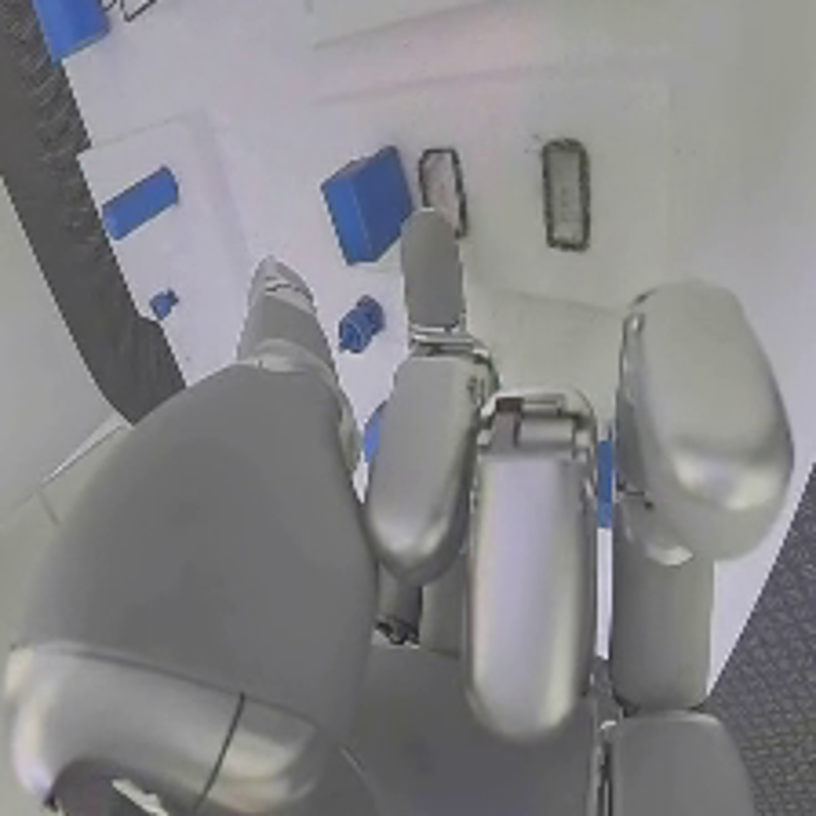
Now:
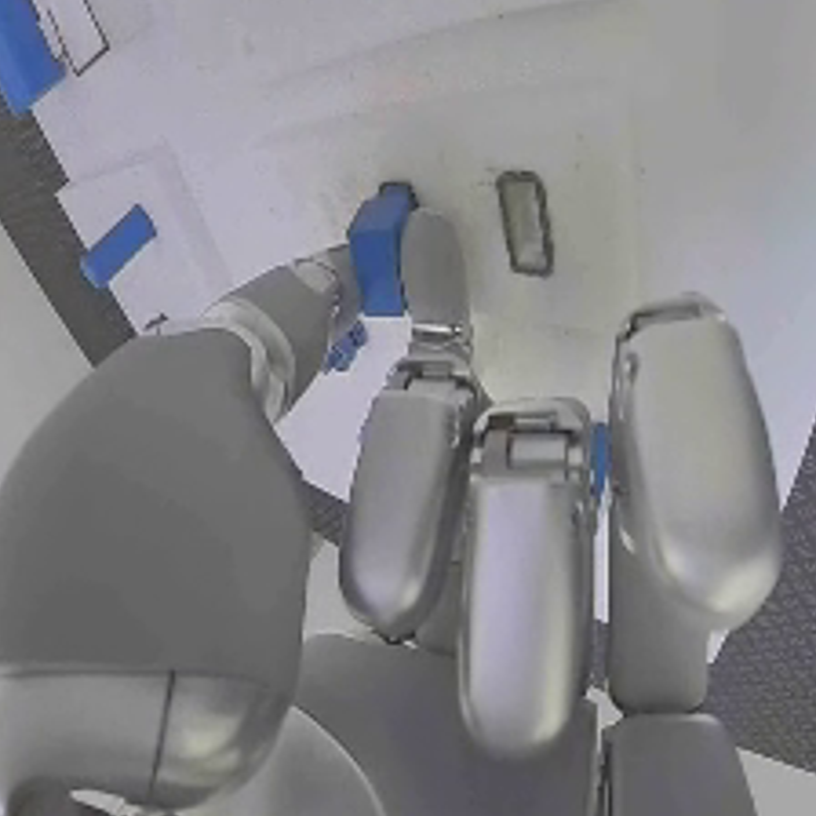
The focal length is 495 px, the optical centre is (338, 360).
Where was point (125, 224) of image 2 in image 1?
[146, 184]
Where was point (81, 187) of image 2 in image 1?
[105, 149]
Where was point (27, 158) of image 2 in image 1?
[51, 119]
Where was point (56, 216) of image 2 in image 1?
[71, 183]
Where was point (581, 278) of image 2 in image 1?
[613, 255]
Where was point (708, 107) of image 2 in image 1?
[741, 92]
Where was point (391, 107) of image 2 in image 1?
[444, 74]
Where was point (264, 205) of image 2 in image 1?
[297, 173]
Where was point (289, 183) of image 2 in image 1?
[328, 149]
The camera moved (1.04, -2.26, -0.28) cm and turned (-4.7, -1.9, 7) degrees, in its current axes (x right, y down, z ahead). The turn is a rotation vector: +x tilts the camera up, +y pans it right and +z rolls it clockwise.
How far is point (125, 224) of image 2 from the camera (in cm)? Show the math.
Same point in image 1: (146, 184)
Lens distortion: too large to triangulate
Depth by eye ≈ 21.3 cm
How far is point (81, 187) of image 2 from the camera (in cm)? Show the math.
Same point in image 1: (105, 149)
Lens distortion: too large to triangulate
Depth by eye ≈ 26.2 cm
